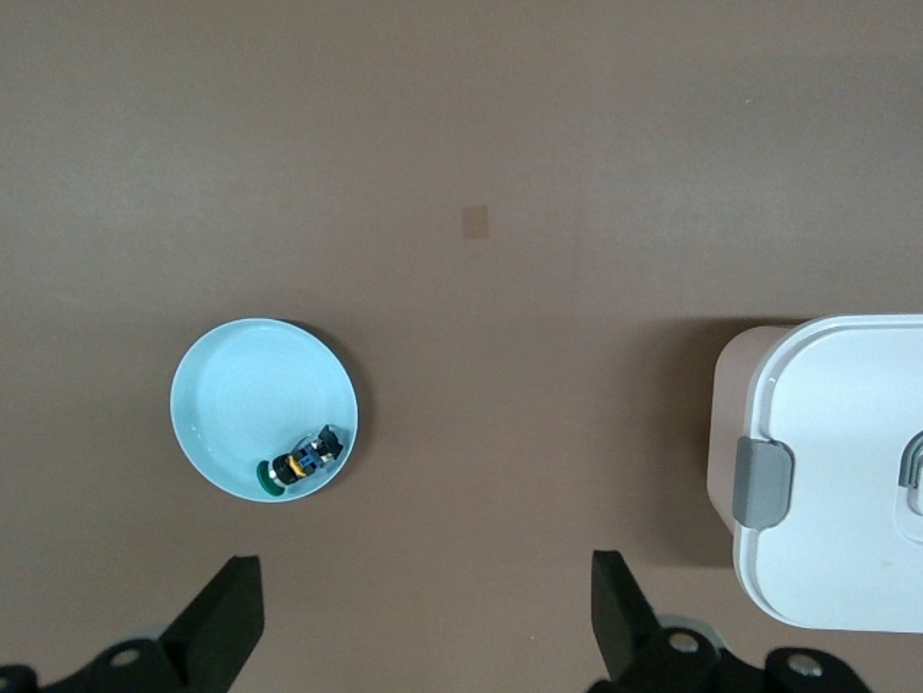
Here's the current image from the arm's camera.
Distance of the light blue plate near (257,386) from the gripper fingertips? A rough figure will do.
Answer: approximately 44 cm
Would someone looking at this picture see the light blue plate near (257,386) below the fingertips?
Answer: no
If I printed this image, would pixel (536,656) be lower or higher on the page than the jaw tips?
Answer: lower
